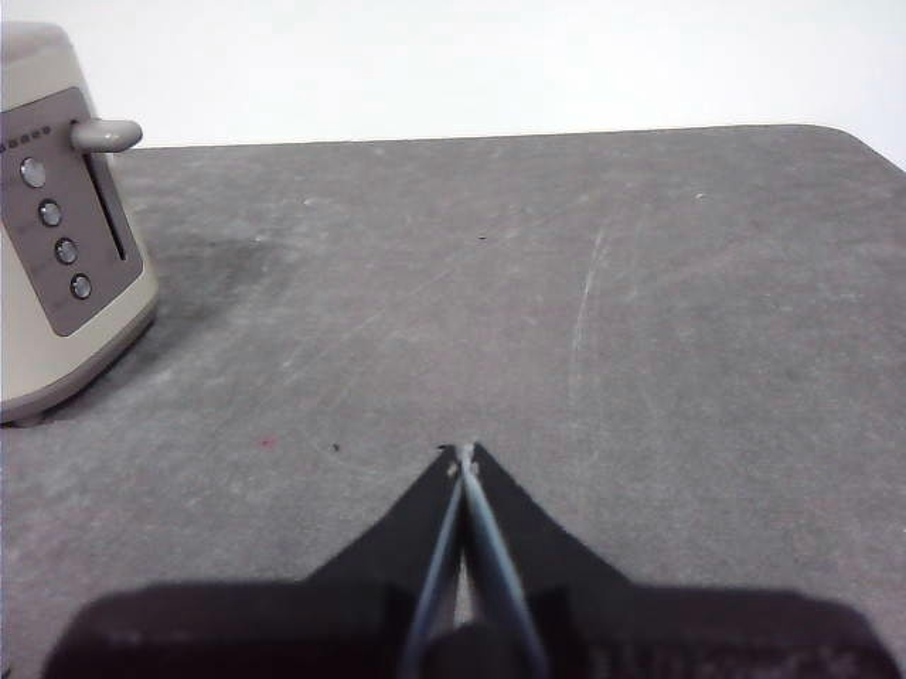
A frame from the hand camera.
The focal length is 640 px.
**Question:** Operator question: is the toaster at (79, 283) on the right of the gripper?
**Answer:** Nope.

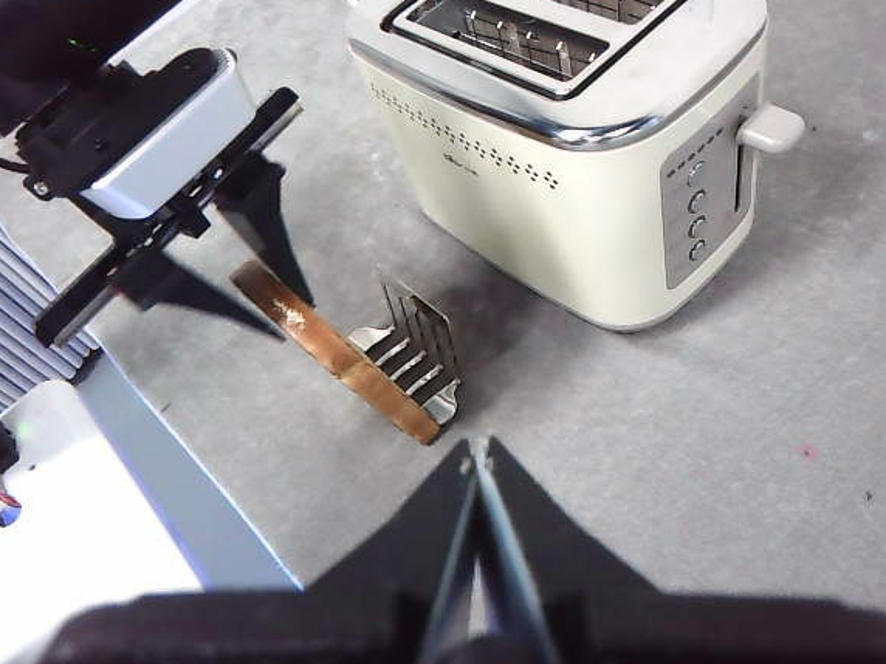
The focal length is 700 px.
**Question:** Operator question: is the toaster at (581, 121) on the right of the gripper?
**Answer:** Yep.

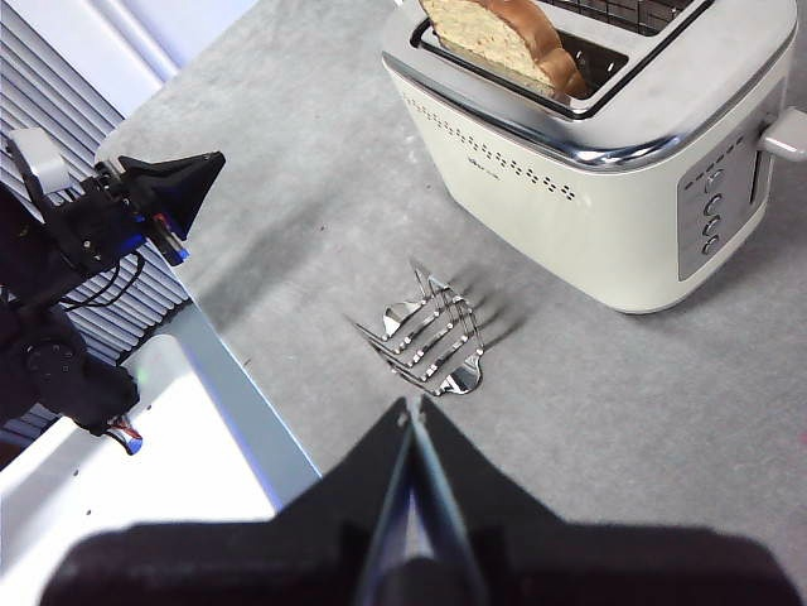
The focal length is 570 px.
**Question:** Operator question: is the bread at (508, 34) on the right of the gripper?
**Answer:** Yep.

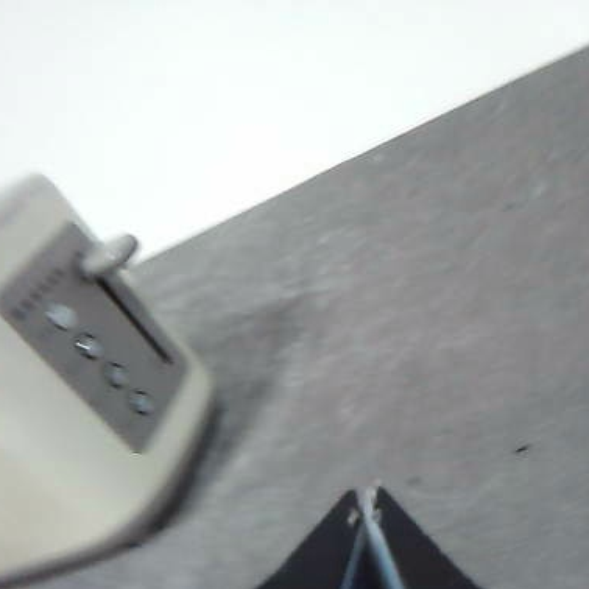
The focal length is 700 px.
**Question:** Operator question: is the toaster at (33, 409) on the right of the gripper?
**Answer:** Nope.

